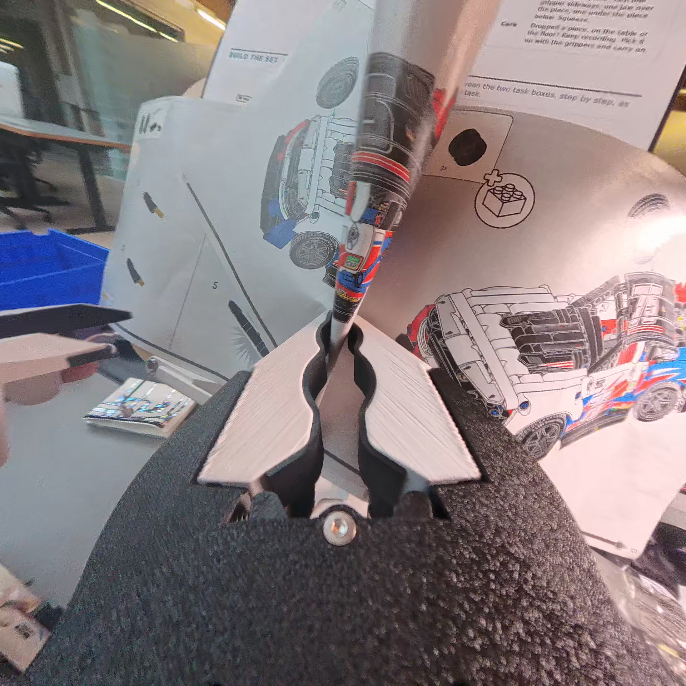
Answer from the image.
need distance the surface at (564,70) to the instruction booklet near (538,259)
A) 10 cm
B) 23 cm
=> A) 10 cm
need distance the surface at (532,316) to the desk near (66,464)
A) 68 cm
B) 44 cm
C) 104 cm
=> B) 44 cm
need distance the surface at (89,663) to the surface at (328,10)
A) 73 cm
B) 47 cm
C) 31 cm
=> C) 31 cm
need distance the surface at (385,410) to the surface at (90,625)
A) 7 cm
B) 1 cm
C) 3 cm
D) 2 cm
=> A) 7 cm
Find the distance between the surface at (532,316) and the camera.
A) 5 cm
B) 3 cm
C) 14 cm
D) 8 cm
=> C) 14 cm
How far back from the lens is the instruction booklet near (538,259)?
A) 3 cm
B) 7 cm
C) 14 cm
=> C) 14 cm
